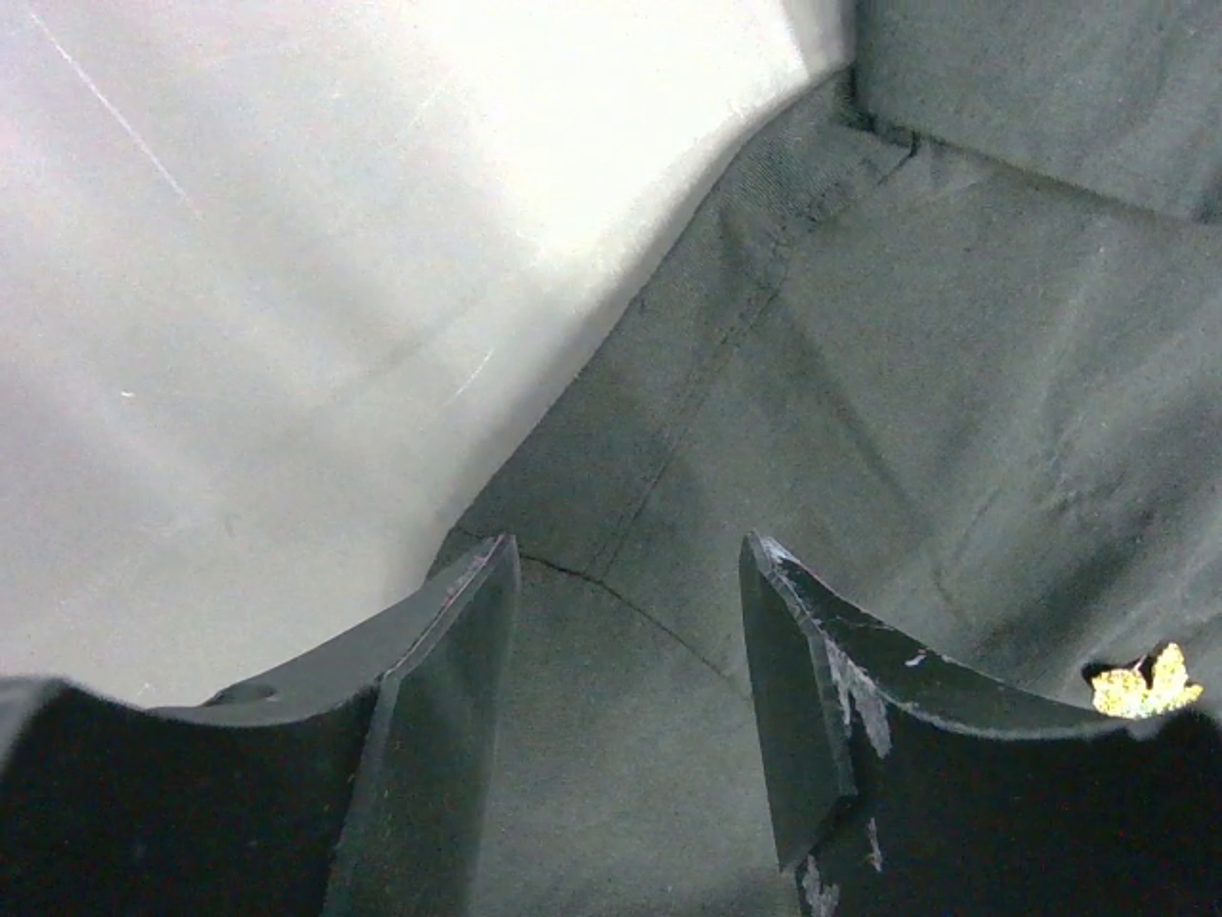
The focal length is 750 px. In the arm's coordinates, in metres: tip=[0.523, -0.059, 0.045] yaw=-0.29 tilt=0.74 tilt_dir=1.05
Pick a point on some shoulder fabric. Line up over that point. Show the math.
Shoulder fabric: at (898, 344)
Where the gripper would land: (609, 533)
Offset right in the picture ≈ 0.070 m
Offset up in the picture ≈ 0.042 m
Picture right, in the arm's axes = (cos(yaw), sin(yaw)) = (cos(-0.29), sin(-0.29)) = (0.958, -0.286)
Picture up, in the arm's axes = (-sin(yaw), cos(yaw)) = (0.286, 0.958)
Move = offset right · picture right + offset up · picture up = 0.070 · (0.958, -0.286) + 0.042 · (0.286, 0.958) = (0.079, 0.020) m
New position = tip + move = (0.523, -0.059) + (0.079, 0.020) = (0.602, -0.039) m
Length of the move = √(0.079² + 0.020²) = 0.081 m
Lined up to begin with (within 0.02 m)? 0.081 ≥ 0.02, so no
